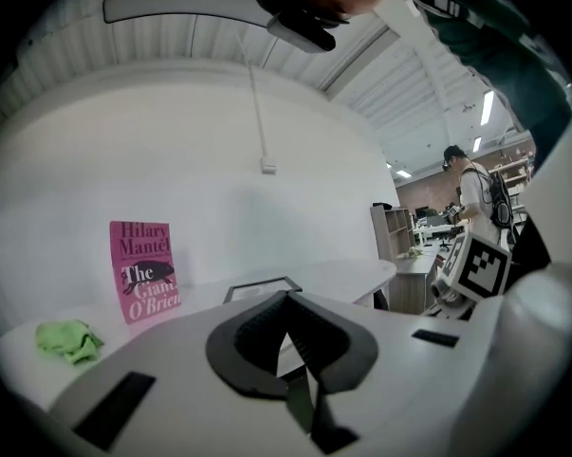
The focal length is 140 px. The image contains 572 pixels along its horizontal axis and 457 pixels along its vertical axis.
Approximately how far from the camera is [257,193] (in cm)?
73.4

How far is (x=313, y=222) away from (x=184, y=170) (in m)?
0.765

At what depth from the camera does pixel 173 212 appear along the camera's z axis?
53.3cm

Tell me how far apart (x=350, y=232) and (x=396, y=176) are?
5517 millimetres

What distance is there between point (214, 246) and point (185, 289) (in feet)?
0.728

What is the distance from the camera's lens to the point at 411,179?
458.1 cm

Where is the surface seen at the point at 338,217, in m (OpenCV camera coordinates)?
(0.376, -0.077, 0.997)

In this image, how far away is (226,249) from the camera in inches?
24.40

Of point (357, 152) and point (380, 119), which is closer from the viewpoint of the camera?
point (357, 152)

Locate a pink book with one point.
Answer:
[145, 269]

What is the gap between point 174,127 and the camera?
55.9cm

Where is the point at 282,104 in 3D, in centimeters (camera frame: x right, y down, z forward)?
(-2.8, -101.4, 94.7)

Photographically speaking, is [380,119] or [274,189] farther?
[380,119]

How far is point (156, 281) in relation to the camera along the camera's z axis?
279 millimetres

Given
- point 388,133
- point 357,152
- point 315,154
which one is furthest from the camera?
point 388,133

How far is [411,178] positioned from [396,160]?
214.0cm

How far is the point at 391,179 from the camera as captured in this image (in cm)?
172.7

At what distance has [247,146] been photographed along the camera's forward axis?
0.748 meters
